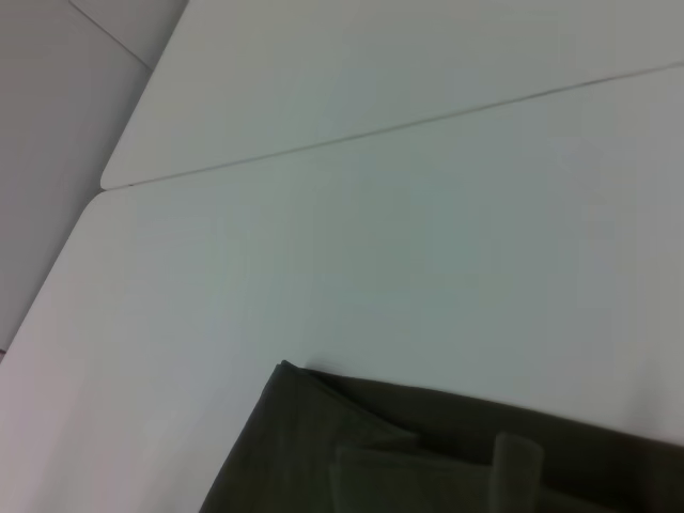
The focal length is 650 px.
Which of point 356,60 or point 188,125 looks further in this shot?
point 188,125

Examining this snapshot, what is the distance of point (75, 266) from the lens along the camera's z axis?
0.69m

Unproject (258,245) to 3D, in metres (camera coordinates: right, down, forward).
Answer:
(-0.069, -0.009, 0.493)

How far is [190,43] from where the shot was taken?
2.645 feet

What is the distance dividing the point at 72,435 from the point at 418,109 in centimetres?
37.5

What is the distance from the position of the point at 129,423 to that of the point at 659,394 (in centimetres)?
37.3

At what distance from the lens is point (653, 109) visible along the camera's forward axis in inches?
12.53

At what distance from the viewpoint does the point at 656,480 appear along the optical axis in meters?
0.23

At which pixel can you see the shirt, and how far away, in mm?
(428, 461), 294 mm

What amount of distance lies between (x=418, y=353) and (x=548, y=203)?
0.333 feet

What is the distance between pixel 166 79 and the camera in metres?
0.80

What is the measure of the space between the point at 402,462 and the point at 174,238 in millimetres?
356

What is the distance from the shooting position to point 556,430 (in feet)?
0.88

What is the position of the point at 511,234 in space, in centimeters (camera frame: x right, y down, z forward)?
(8.4, -1.2, 33.6)

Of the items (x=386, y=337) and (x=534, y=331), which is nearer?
(x=534, y=331)

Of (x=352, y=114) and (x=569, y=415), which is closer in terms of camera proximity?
(x=569, y=415)

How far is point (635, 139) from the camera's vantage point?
316 mm

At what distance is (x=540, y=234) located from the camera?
324 millimetres
